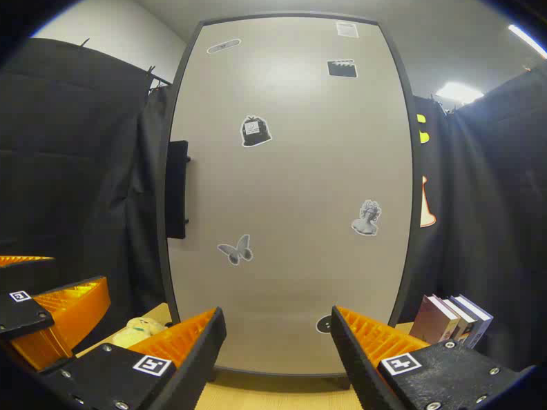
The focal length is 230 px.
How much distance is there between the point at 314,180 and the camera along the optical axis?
281 mm

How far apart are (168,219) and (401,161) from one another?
332 mm

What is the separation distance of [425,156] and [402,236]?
105.1 centimetres

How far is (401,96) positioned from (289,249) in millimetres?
303

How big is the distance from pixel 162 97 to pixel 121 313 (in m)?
1.388

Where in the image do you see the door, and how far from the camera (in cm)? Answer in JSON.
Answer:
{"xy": [291, 200], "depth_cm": 28.8}

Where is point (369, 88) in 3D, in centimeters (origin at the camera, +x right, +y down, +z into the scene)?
(13.7, -19.3, 25.7)

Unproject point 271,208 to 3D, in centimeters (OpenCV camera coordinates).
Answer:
(-0.2, 0.5, 29.3)

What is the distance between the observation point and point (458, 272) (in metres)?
0.653

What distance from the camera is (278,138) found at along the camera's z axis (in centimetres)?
28.4

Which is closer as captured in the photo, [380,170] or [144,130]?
[380,170]

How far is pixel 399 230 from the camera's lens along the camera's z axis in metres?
0.267

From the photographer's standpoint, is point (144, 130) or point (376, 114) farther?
point (144, 130)

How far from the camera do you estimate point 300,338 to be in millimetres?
298

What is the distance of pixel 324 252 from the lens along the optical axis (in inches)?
11.31

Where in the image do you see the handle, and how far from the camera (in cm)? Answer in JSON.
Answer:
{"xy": [177, 190], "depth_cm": 27.6}

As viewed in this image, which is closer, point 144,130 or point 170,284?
point 170,284

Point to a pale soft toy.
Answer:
[135,331]

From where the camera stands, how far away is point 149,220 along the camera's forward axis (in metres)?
0.958

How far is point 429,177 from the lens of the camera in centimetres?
94.4
